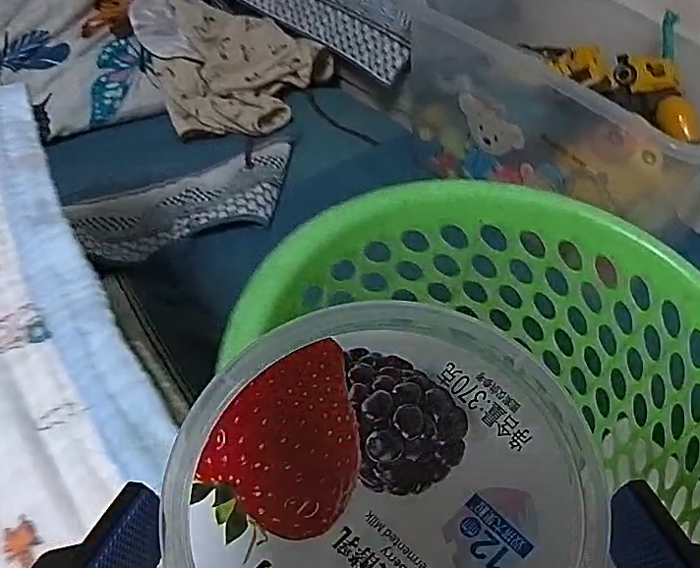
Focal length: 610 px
**Question:** Check which of point x=456, y=53 and point x=546, y=532 is farther from the camera.
**Answer:** point x=456, y=53

**Question:** Does the gap between the lens and the yogurt tub at x=384, y=526 exceed 21 cm?
**Answer:** no

**Question:** Between the yogurt tub at x=384, y=526 and the green basket at x=660, y=285, what's the distance?
**Answer:** 26.1 cm

**Question:** What's the depth of point x=126, y=81 in this frame?
**Answer:** 89.6 cm

